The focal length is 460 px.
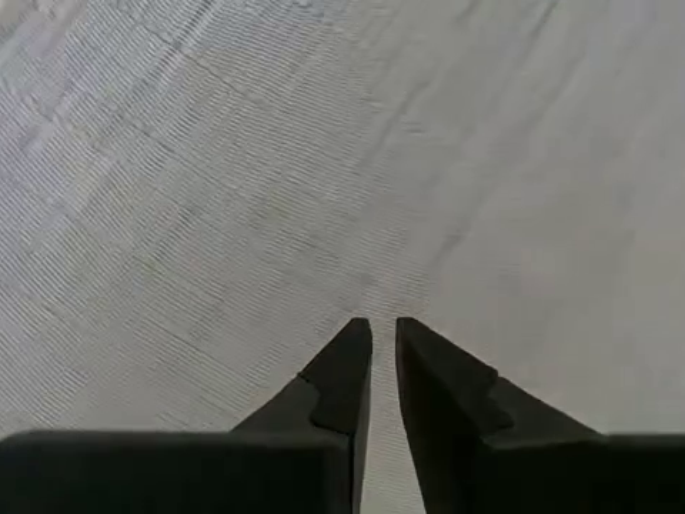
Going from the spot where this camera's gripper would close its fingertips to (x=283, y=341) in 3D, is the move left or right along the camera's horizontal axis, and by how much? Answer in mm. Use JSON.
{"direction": "left", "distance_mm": 28}

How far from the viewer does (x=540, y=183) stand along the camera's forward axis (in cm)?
15.1

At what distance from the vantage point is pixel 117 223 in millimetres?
132

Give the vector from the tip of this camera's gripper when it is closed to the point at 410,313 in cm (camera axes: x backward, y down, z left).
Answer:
(-3.6, -0.3, -1.1)

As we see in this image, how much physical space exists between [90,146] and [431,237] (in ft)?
0.340

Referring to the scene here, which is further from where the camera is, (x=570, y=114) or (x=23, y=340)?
(x=570, y=114)

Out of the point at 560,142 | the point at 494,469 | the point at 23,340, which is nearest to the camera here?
the point at 494,469

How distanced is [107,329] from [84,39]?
0.269ft

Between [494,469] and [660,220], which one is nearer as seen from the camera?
[494,469]

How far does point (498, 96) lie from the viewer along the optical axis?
0.147 meters

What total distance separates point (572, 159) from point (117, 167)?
0.465ft

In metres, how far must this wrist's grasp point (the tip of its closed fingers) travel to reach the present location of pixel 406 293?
0.038

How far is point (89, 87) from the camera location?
0.130 meters

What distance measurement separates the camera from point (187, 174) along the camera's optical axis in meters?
0.134

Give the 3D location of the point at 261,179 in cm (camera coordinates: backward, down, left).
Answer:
(-13.7, -2.3, 2.4)

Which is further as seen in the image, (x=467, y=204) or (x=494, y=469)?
(x=467, y=204)

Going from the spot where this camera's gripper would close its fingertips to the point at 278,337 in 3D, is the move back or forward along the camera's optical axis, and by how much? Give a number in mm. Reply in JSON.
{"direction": "forward", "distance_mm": 30}

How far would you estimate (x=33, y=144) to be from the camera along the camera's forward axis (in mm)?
128

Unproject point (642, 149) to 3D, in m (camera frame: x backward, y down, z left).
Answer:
(-0.156, -0.037, -0.102)

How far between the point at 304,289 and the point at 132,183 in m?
0.058

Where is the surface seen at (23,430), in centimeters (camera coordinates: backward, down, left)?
(-13.3, 5.1, 9.3)

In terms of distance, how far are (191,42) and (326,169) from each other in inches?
2.08

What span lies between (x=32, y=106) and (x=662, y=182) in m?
0.199

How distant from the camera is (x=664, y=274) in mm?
159

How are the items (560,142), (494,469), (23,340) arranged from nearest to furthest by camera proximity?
(494,469) < (23,340) < (560,142)

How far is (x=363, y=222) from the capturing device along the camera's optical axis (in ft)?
0.465

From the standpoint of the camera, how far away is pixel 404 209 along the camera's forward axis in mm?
144
